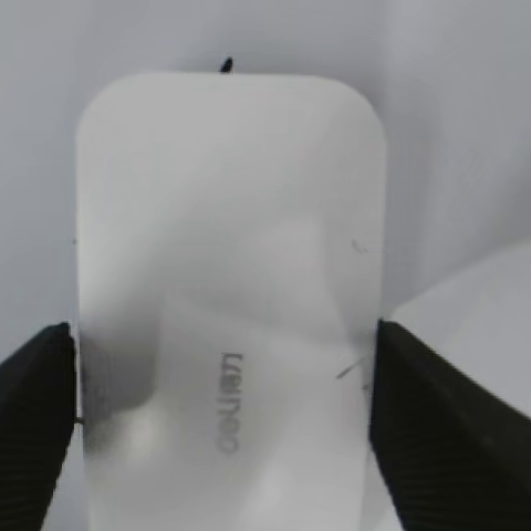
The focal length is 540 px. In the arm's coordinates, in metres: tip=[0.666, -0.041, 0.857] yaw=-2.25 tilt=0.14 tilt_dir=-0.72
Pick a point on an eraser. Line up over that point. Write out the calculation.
Eraser: pixel (227, 288)
Where the gripper would land: (218, 359)
Offset right in the picture: about 0.001 m
Offset up in the picture: about 0.019 m
Picture right, in the arm's axes = (cos(yaw), sin(yaw)) = (cos(-2.25), sin(-2.25)) = (-0.628, -0.778)
Picture up, in the arm's axes = (-sin(yaw), cos(yaw)) = (0.778, -0.628)
Move = offset right * picture right + offset up * picture up = 0.001 * (-0.628, -0.778) + 0.019 * (0.778, -0.628) = (0.014, -0.013) m
New position = tip + move = (0.666, -0.041) + (0.014, -0.013) = (0.680, -0.054) m
Distance to move = sqrt(0.014^2 + (-0.013)^2) = 0.019 m
Lined up to begin with (within 0.02 m)? 0.019 < 0.02, so yes
